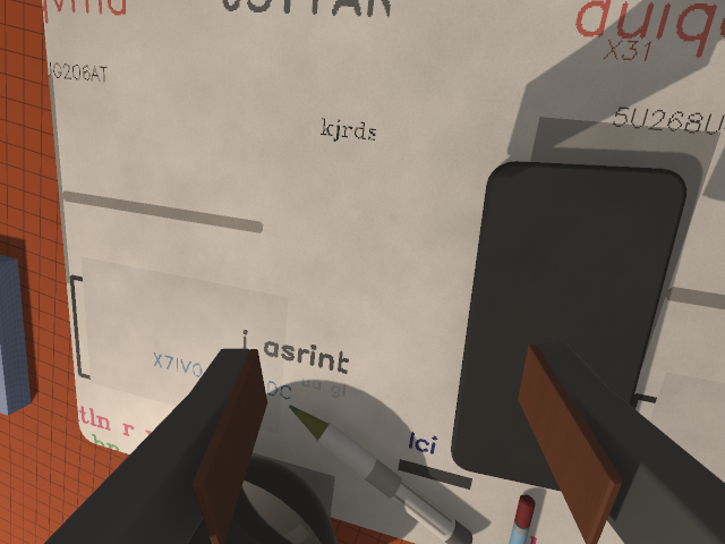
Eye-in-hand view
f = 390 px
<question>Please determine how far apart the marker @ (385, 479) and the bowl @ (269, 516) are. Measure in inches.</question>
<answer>3 in</answer>
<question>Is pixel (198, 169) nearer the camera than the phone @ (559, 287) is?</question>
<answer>No</answer>
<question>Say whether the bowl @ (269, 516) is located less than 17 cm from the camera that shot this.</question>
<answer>No</answer>
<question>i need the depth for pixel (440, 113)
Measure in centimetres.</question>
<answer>16 cm</answer>
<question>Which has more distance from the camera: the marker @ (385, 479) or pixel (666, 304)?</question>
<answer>The marker @ (385, 479)</answer>
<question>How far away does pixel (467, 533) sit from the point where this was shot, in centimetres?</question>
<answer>20 cm</answer>
